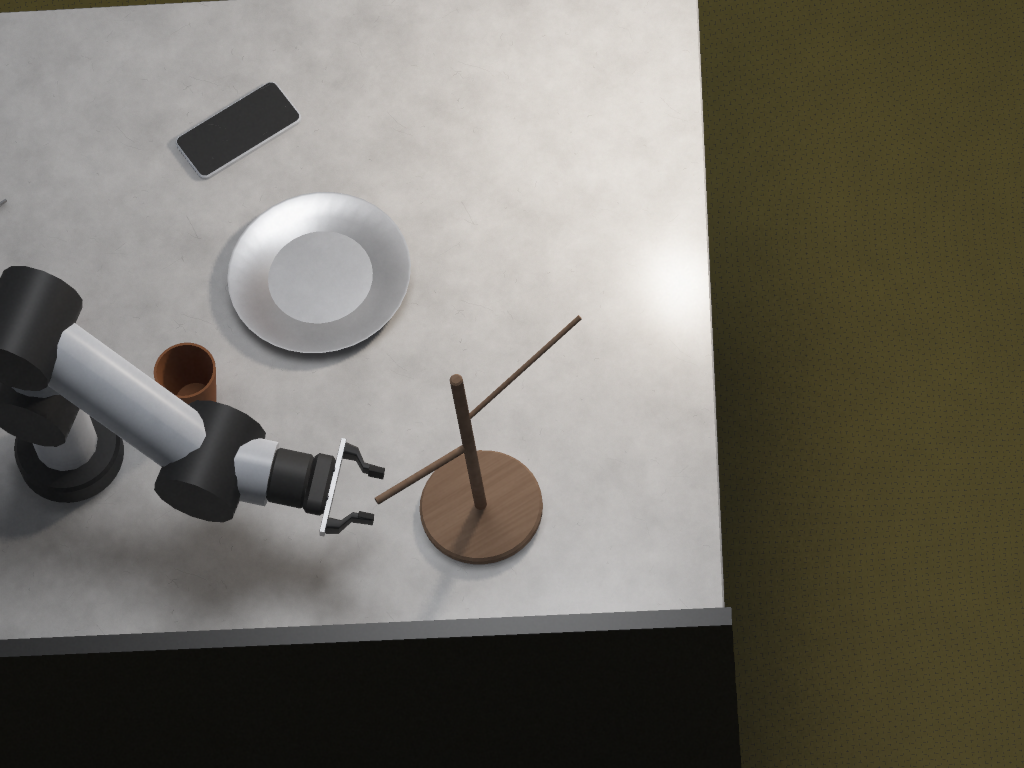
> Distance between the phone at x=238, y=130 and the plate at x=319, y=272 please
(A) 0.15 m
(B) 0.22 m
(B) 0.22 m
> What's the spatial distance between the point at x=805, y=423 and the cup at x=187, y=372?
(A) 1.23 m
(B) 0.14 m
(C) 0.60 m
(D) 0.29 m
(A) 1.23 m
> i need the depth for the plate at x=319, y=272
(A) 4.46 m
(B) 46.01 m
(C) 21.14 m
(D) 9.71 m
(A) 4.46 m
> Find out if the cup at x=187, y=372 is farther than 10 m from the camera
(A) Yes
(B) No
(B) No
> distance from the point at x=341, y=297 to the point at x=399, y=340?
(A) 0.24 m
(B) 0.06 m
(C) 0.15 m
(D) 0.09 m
(D) 0.09 m
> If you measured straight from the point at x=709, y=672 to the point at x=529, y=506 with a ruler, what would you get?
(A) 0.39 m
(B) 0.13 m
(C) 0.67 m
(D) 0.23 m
(A) 0.39 m
